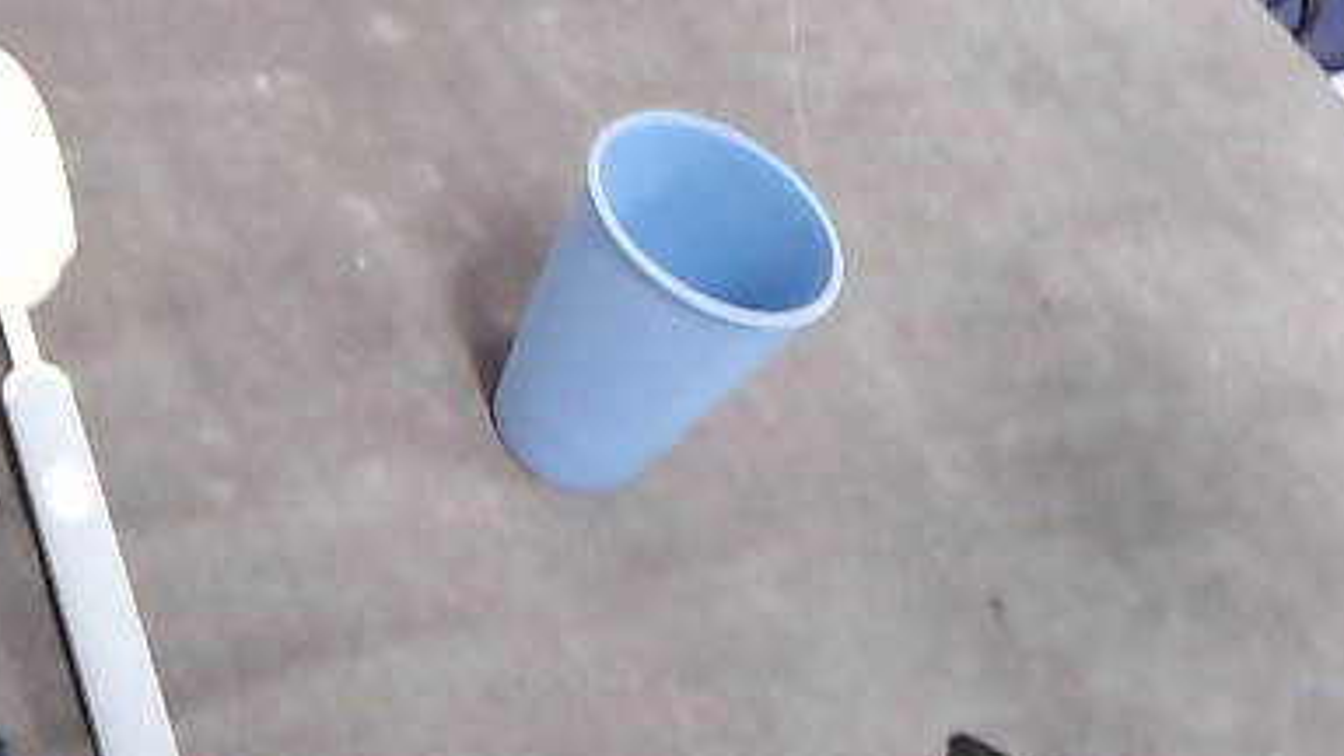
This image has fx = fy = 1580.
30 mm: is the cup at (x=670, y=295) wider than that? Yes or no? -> Yes
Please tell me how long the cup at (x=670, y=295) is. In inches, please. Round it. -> around 5 in
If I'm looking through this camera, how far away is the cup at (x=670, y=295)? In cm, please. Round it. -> Looks like 43 cm.
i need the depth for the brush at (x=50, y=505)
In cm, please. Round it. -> Somewhere near 43 cm.
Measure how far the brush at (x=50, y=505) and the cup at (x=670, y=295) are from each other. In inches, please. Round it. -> Just about 7 in.
